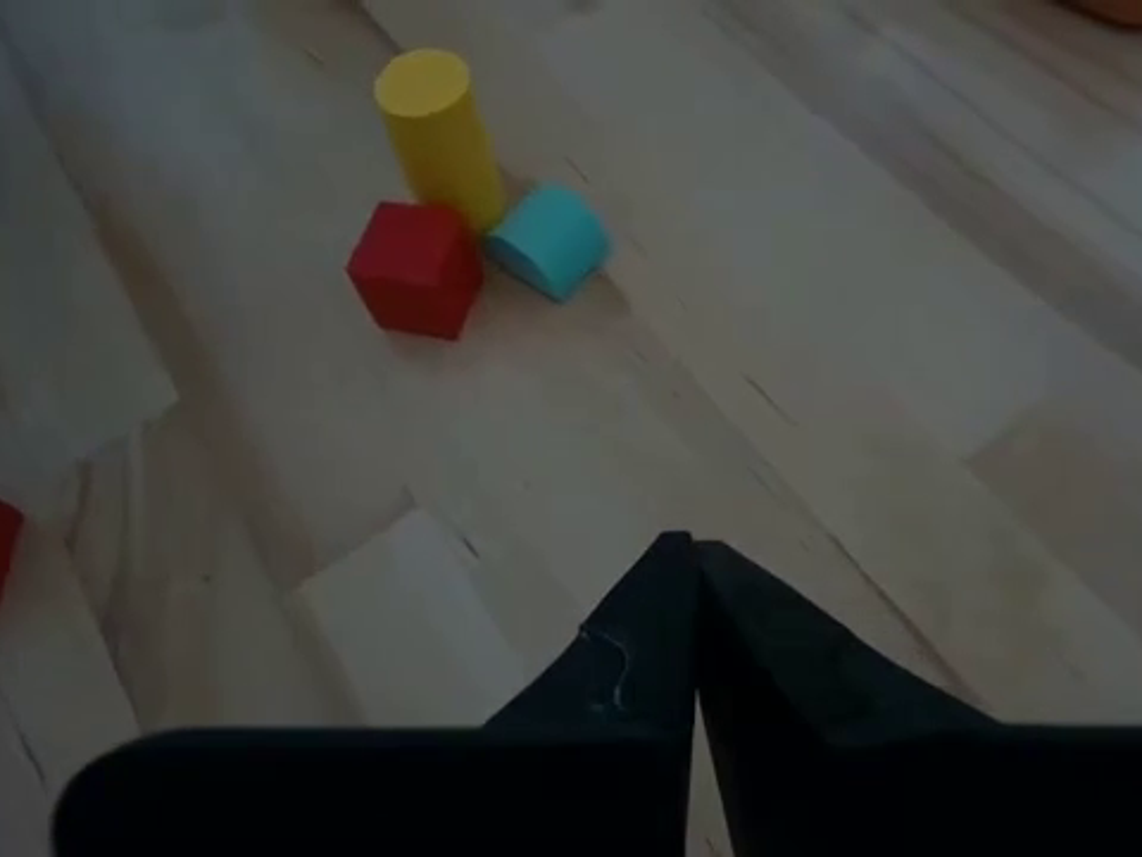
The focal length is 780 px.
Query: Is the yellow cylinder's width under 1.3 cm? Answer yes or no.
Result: No.
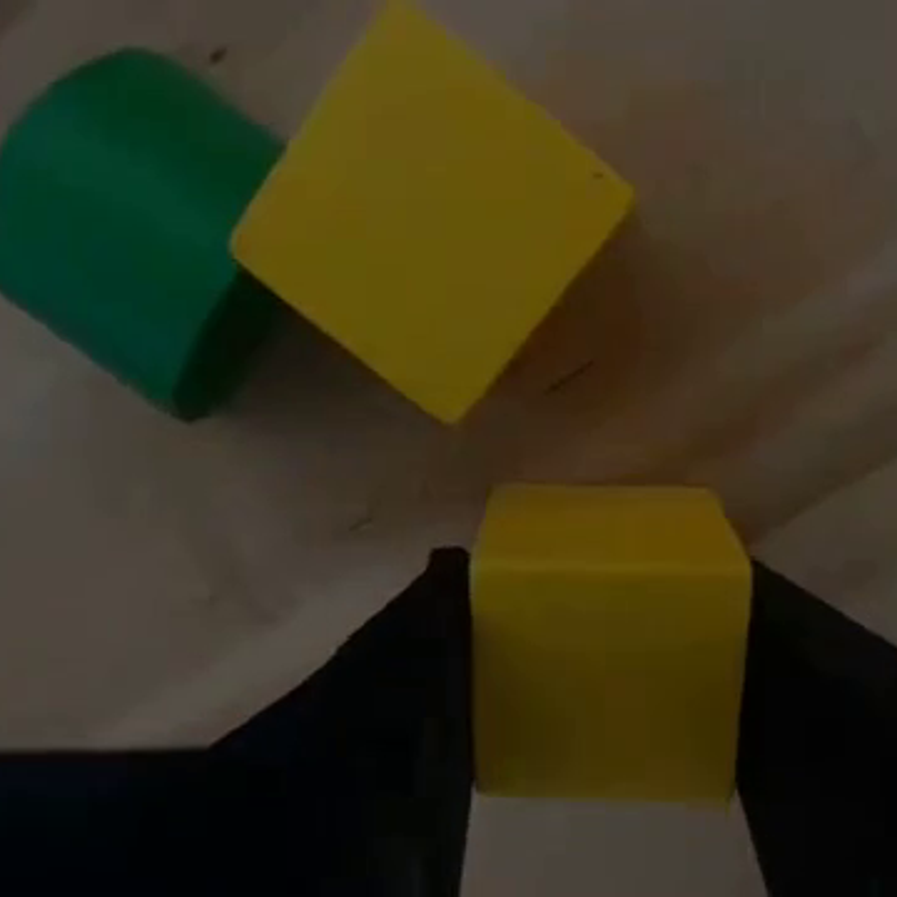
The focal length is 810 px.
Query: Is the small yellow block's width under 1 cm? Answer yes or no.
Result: No.
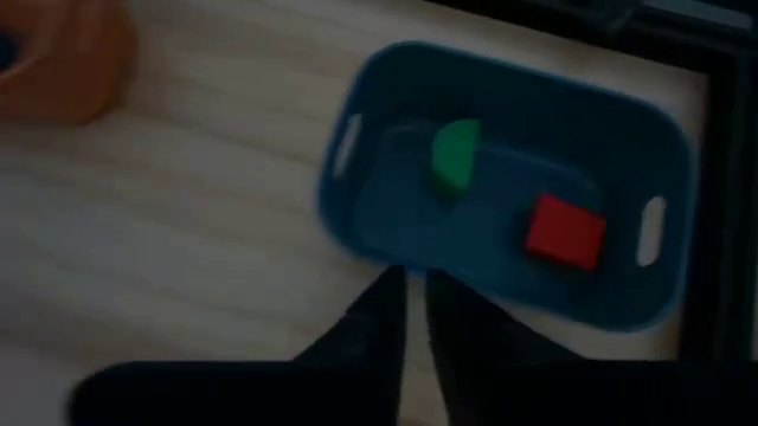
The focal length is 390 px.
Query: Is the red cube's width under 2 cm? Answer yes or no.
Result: No.
